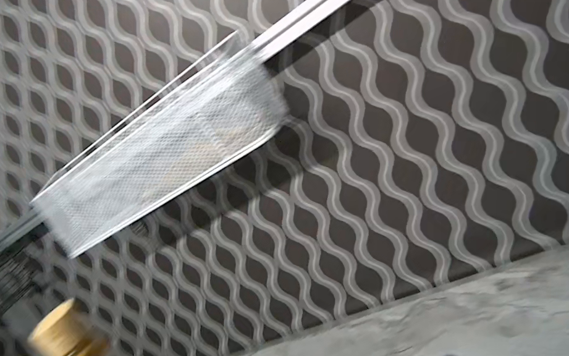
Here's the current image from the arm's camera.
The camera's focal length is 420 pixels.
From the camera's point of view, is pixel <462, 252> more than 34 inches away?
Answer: no
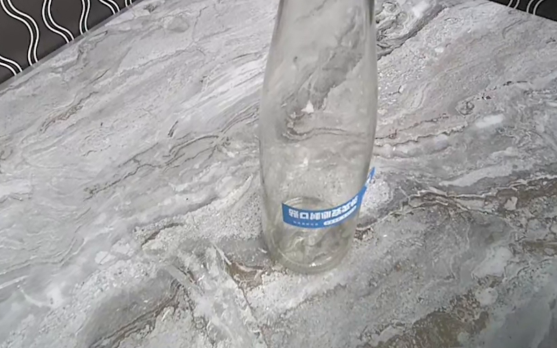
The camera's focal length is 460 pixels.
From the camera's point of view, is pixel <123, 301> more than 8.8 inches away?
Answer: yes
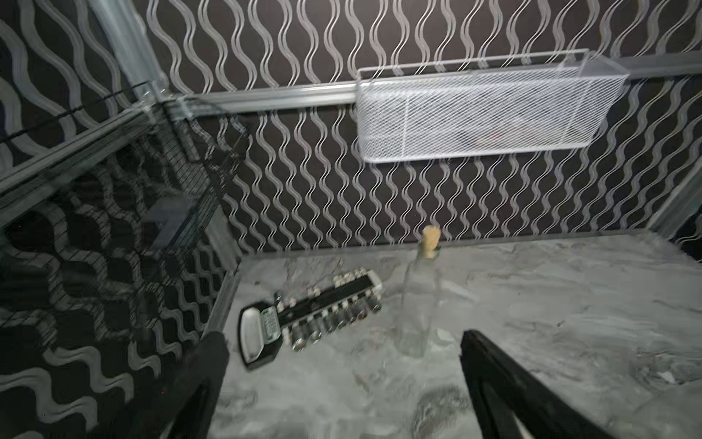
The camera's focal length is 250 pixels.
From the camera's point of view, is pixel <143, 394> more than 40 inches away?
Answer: no
